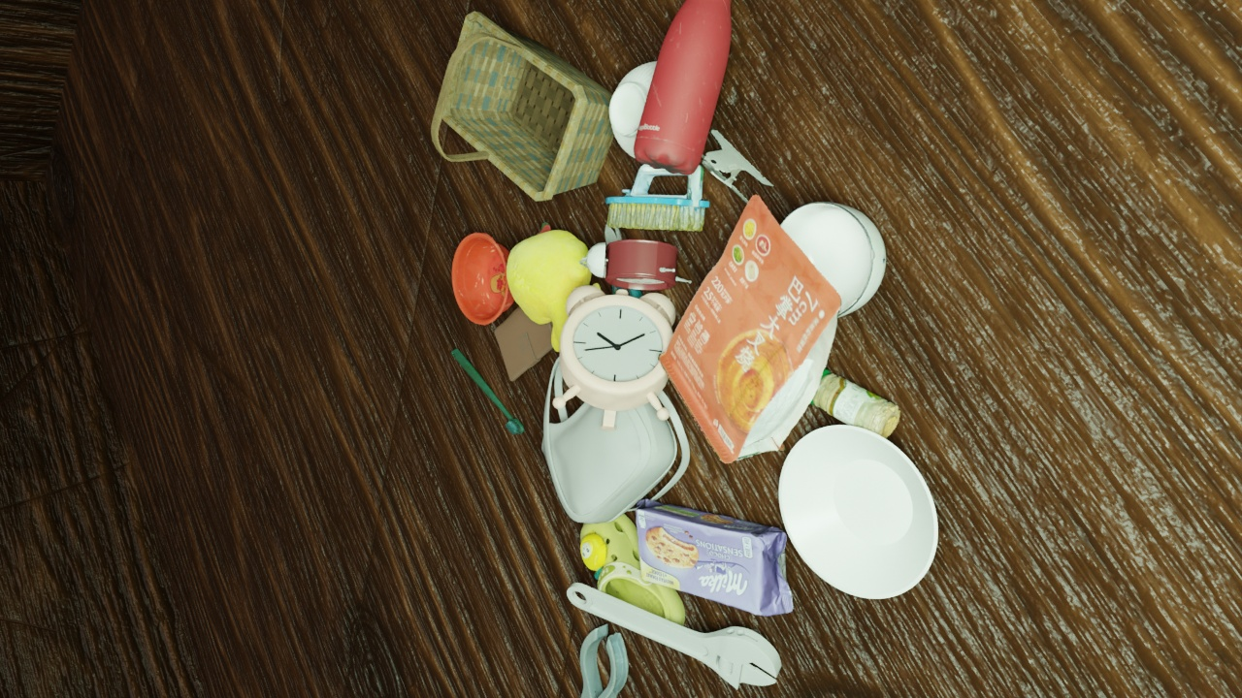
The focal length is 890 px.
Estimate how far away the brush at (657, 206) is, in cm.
103.1
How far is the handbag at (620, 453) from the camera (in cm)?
112.3
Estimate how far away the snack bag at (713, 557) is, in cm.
102.2
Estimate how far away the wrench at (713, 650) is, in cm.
105.1
